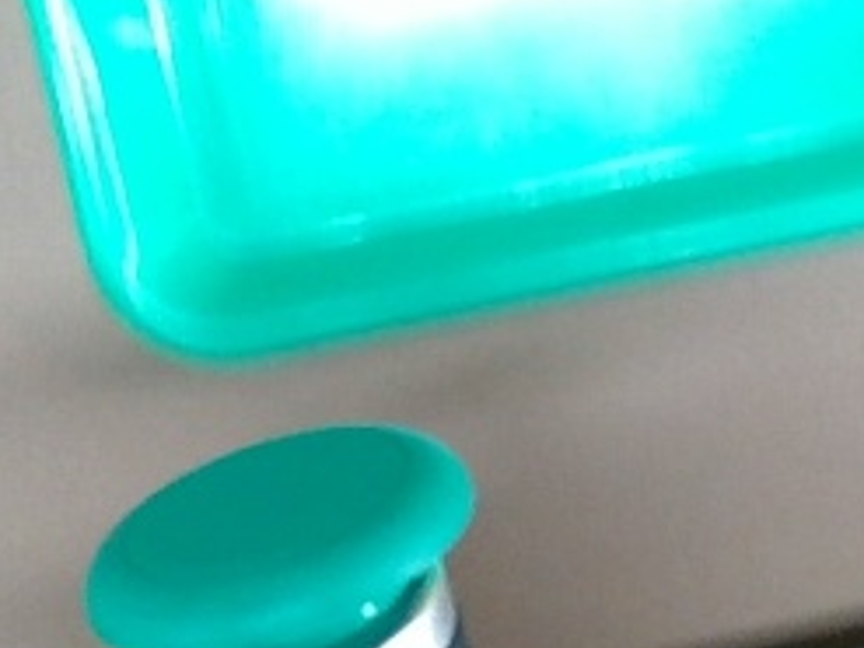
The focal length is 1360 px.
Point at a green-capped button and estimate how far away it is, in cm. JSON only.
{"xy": [264, 565], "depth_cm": 13.1}
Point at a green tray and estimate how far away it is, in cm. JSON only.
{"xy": [418, 36], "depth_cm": 30.5}
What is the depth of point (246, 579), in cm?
12.9
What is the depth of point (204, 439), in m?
0.318
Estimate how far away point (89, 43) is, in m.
0.284
